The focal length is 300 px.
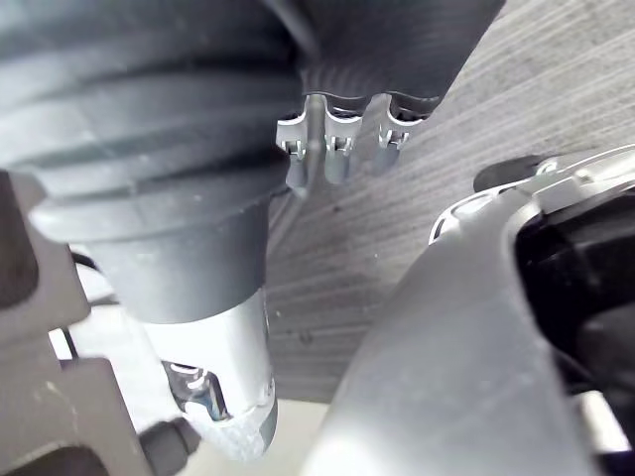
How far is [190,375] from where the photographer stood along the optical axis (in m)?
0.07

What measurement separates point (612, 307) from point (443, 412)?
56 mm

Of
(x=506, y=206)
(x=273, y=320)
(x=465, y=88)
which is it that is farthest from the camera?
(x=273, y=320)

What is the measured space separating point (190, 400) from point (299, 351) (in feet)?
2.96

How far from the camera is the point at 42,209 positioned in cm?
5.5

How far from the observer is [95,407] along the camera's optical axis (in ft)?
0.82

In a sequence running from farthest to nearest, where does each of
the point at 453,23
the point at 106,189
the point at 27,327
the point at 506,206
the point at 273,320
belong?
the point at 273,320 → the point at 27,327 → the point at 506,206 → the point at 453,23 → the point at 106,189

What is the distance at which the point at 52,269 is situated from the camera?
0.777 ft

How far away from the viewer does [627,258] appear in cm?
8.0

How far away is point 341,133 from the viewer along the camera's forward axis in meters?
0.14

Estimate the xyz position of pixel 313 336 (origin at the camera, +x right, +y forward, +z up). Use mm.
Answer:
(11, 881, -261)

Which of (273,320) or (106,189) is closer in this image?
(106,189)

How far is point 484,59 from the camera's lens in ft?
1.67

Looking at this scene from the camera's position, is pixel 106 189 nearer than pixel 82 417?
Yes

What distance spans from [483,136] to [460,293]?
1.860ft

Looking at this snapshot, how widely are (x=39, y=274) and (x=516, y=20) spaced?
2.311 ft

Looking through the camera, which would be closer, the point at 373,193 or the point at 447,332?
the point at 447,332

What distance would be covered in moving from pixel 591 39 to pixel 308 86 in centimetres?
59.5

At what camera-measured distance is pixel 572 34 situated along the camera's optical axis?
17.12 inches

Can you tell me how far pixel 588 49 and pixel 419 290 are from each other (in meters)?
0.59

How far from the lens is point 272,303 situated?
3.183ft

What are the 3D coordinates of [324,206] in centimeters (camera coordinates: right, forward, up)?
(4.0, 76.8, 10.6)

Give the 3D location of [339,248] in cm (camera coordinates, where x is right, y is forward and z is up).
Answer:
(7.8, 76.6, 0.0)
